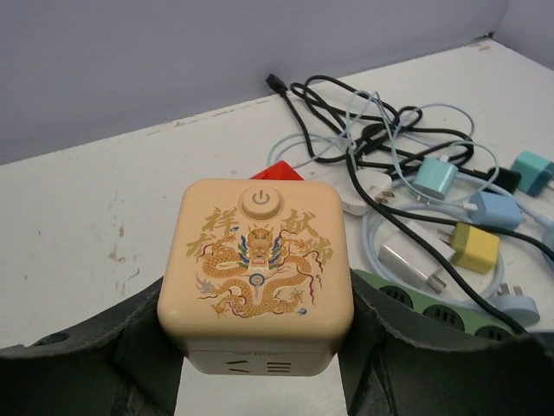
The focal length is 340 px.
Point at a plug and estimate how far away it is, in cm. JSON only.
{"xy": [518, 305], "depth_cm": 30.0}
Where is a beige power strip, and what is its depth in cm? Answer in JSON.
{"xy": [256, 294], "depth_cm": 9.5}
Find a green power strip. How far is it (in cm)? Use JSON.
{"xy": [468, 321], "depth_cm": 29.8}
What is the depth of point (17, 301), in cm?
34.8
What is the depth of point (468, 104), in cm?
55.6
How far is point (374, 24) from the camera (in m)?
0.603
